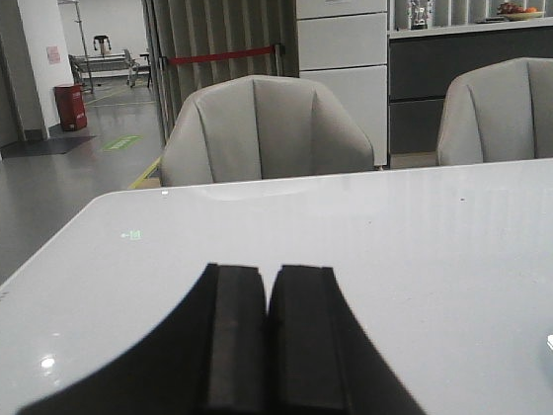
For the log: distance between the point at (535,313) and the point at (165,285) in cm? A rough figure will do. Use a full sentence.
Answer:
The distance separating the point at (535,313) and the point at (165,285) is roughly 38 cm.
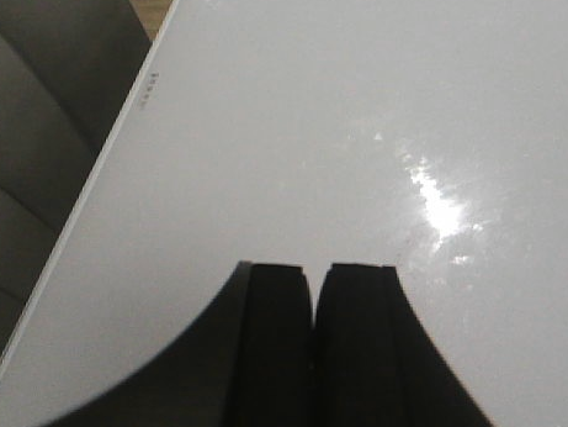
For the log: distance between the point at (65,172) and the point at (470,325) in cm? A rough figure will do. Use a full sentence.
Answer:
The distance separating the point at (65,172) and the point at (470,325) is roughly 51 cm.
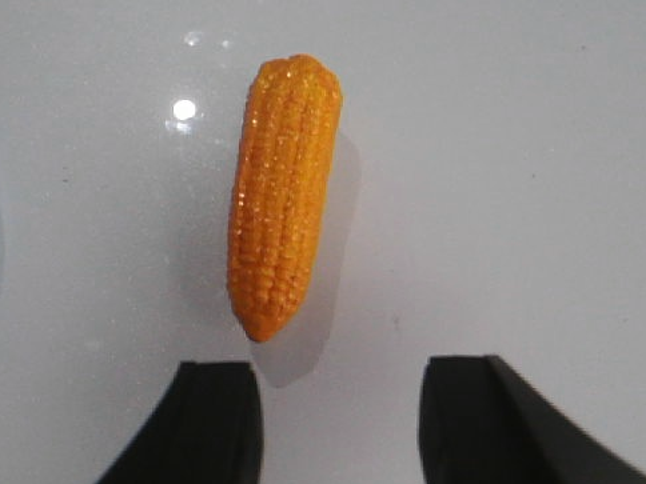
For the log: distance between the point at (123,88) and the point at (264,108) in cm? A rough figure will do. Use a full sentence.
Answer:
The distance separating the point at (123,88) and the point at (264,108) is roughly 10 cm.
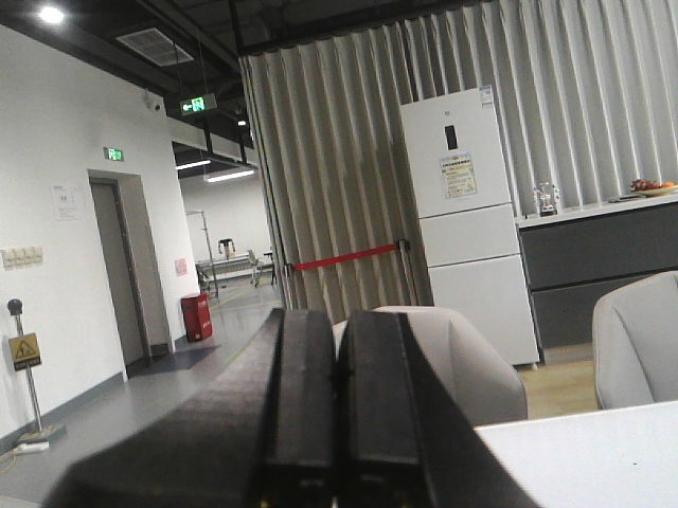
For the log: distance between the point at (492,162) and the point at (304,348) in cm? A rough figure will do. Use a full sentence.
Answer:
The distance separating the point at (492,162) and the point at (304,348) is roughly 331 cm.
